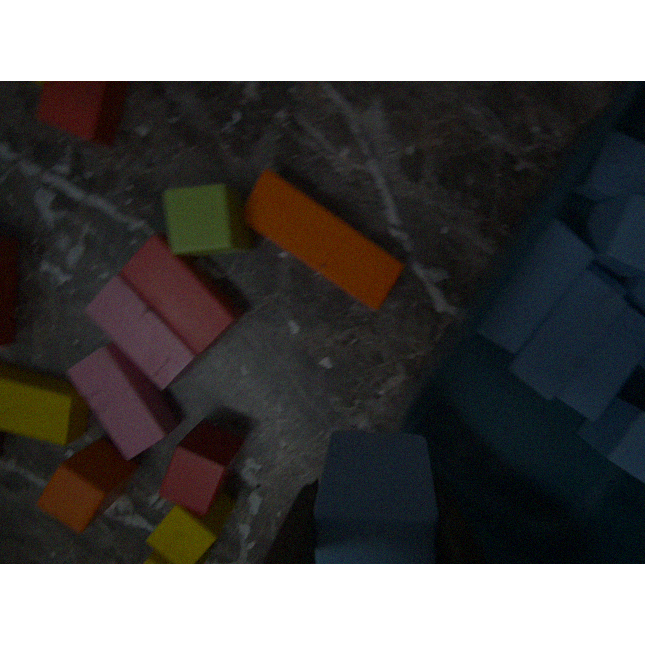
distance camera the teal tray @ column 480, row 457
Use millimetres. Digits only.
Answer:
199
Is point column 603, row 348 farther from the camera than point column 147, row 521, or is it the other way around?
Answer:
point column 147, row 521
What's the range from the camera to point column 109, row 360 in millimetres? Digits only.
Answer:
209
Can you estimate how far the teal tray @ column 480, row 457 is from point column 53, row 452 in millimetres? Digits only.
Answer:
273
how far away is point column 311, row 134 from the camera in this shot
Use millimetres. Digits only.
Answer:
187
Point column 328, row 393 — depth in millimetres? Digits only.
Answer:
209
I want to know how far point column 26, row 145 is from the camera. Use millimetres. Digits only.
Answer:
212
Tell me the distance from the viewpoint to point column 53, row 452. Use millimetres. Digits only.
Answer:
242
